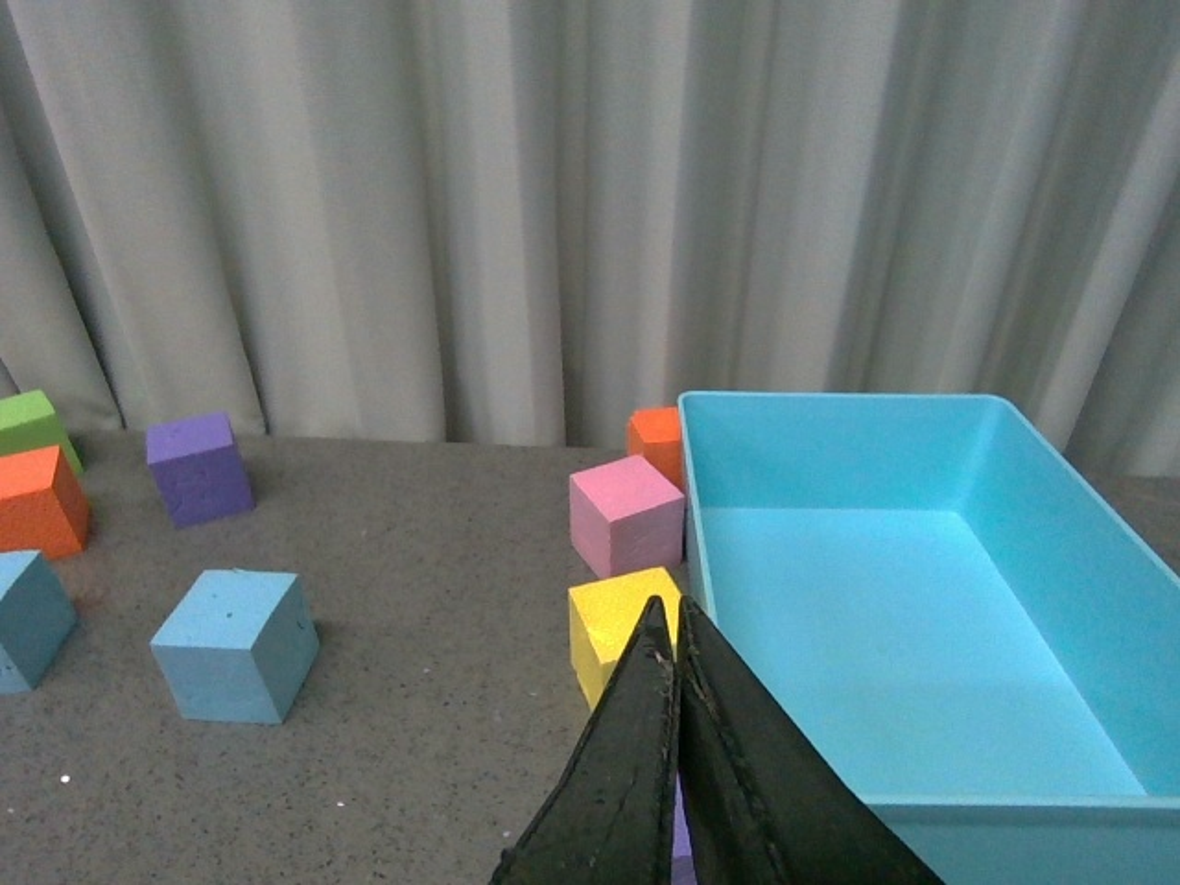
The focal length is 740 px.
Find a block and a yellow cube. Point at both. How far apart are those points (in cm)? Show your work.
Block: at (235, 649), depth ≈ 38.0 cm
Yellow cube: at (603, 607), depth ≈ 40.6 cm
Gap in the image plane ≈ 19.3 cm
Depth gap = 40.6 - 38.0 = 2.6 cm
Distance = √(gap in the image plane² + depth gap²) = √(19.3² + 2.6²) = 19.5 cm
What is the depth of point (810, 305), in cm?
61.2
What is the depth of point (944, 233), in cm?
59.8
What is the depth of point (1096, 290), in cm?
57.9
